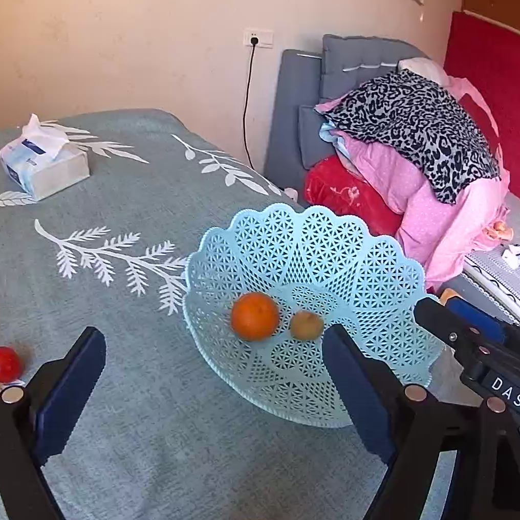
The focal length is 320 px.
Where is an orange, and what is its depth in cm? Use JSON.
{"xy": [255, 313], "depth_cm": 23.4}
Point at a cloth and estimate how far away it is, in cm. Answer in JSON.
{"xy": [406, 112], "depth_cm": 115.0}
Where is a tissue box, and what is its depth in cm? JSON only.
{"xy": [42, 160], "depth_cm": 35.2}
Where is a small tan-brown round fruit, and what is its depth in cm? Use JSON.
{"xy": [306, 325], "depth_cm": 24.6}
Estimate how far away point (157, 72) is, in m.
1.15
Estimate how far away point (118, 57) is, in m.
1.02
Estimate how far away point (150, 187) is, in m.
0.41
